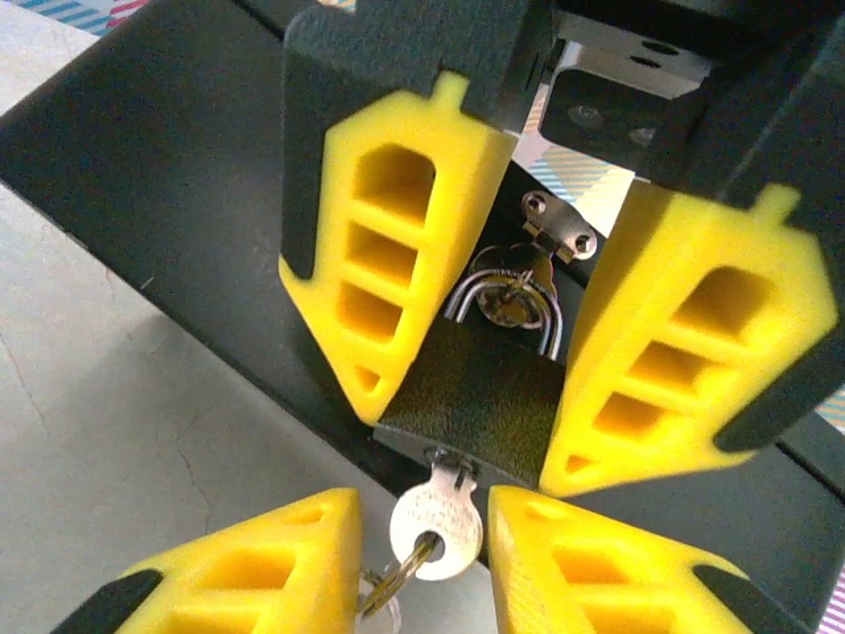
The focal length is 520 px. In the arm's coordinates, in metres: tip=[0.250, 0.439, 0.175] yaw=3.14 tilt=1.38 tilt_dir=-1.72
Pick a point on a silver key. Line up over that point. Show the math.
Silver key: at (439, 507)
Spot straight below the gripper: (424, 514)
Error right in the picture ≈ 0.001 m
Error up in the picture ≈ 0.001 m
Picture right, in the arm's axes = (cos(yaw), sin(yaw)) = (cos(3.14), sin(3.14)) = (-1.000, 0.002)
Picture up, in the arm's axes = (-sin(yaw), cos(yaw)) = (-0.002, -1.000)
Move = error right × picture right + error up × picture up = 0.001 × (-1.000, 0.002) + 0.001 × (-0.002, -1.000) = (-0.001, -0.001) m
Target = tip + move = (0.250, 0.439) + (-0.001, -0.001) = (0.249, 0.438) m
Distance to move = √((-0.001)² + (-0.001)²) = 0.001 m
Lined up to begin with (within 0.02 m)? 0.001 < 0.02, so yes
